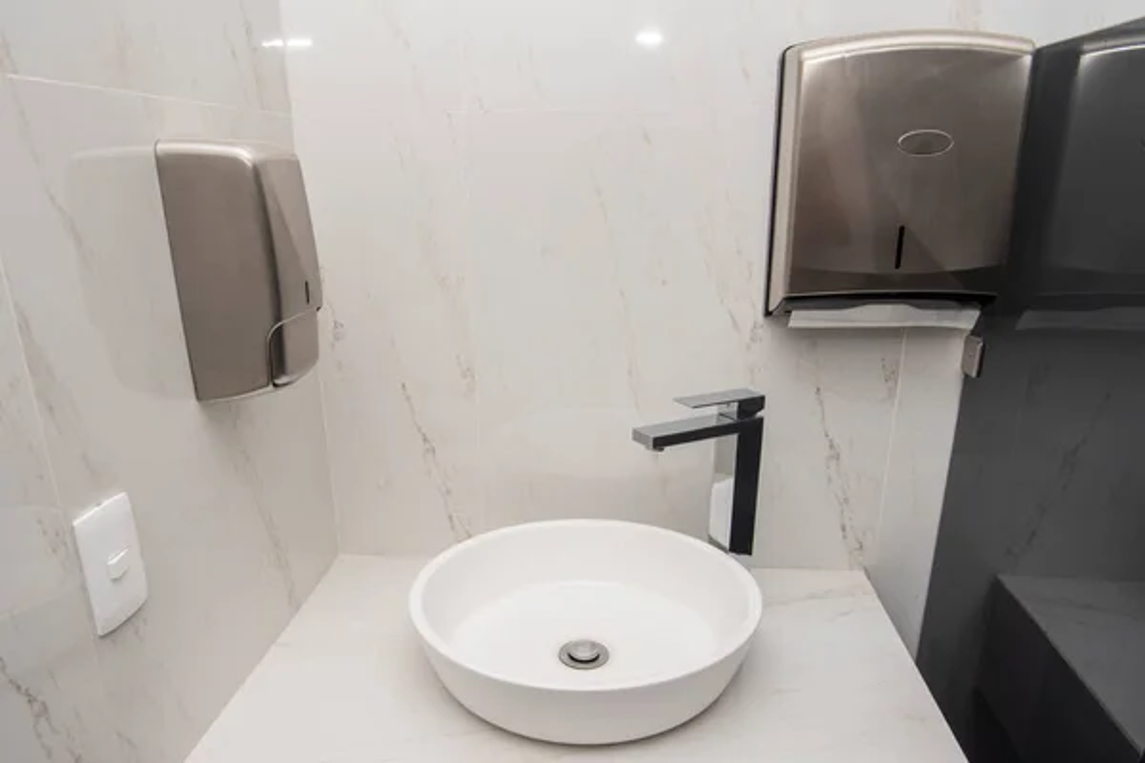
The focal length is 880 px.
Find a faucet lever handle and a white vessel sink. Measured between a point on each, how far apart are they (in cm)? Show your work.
Faucet lever handle: pixel (728, 401), depth ≈ 96.9 cm
White vessel sink: pixel (586, 626), depth ≈ 97.9 cm
Difference across the image ≈ 29.4 cm
Depth difference = 97.9 − 96.9 = 1.0 cm
Total distance = √(difference across the image² + depth difference²) = √(29.4² + 1.0²) = 29.4 cm
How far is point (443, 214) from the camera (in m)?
1.017
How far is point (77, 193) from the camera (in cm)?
66.1
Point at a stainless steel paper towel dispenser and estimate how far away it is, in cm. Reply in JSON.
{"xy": [895, 168], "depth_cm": 90.5}
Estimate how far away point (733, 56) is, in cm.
95.6
